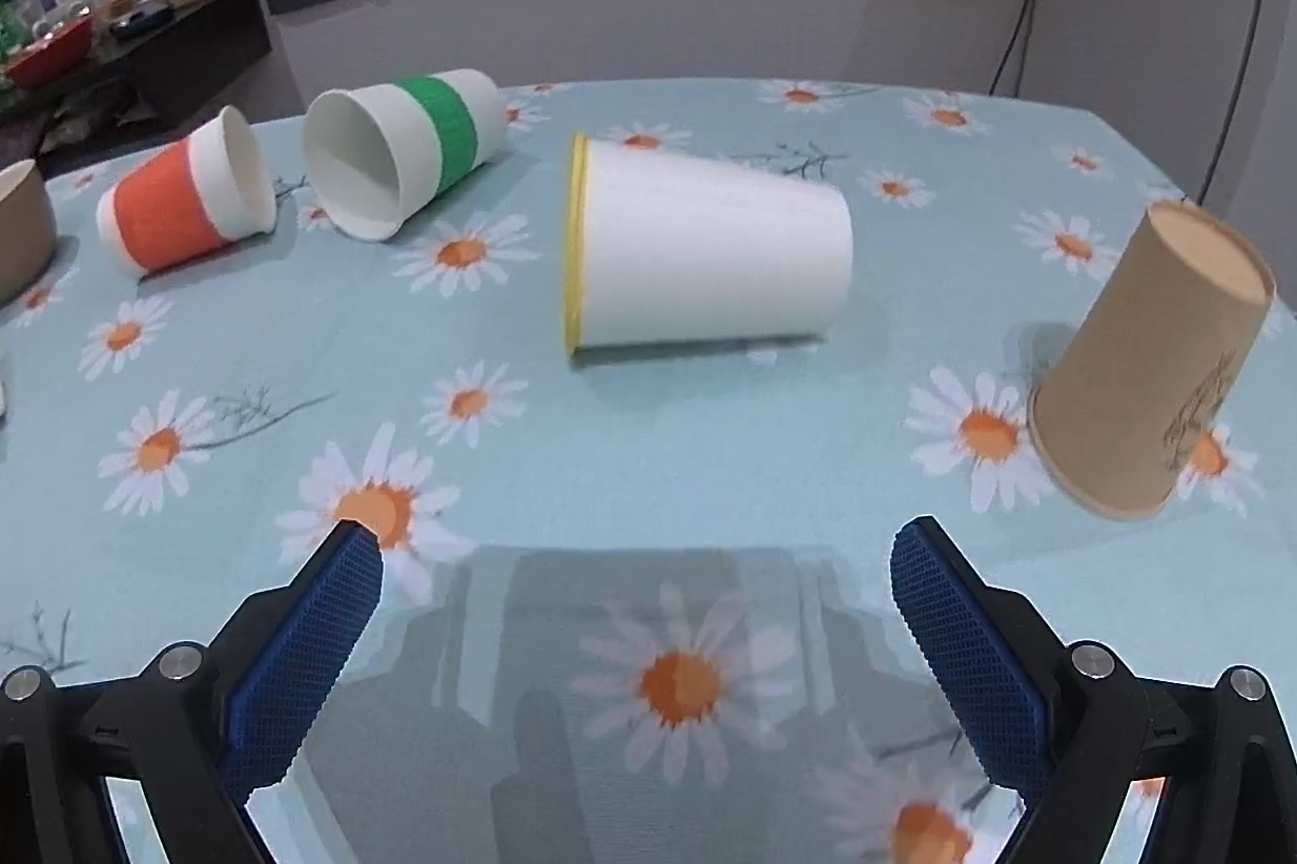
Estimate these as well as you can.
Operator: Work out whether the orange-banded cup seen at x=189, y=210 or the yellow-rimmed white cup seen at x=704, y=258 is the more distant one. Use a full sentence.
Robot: Between the orange-banded cup seen at x=189, y=210 and the yellow-rimmed white cup seen at x=704, y=258, the greater distance from the camera belongs to the orange-banded cup.
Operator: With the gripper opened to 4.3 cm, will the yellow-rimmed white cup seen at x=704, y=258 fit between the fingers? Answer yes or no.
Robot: No.
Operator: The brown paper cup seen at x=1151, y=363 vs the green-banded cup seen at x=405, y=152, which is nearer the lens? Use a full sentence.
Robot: In the comparison between the brown paper cup seen at x=1151, y=363 and the green-banded cup seen at x=405, y=152, the closer to the camera is the brown paper cup.
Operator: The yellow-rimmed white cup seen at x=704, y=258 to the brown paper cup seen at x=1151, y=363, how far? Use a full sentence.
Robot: A string stretched from the yellow-rimmed white cup seen at x=704, y=258 to the brown paper cup seen at x=1151, y=363 would measure 14.1 cm.
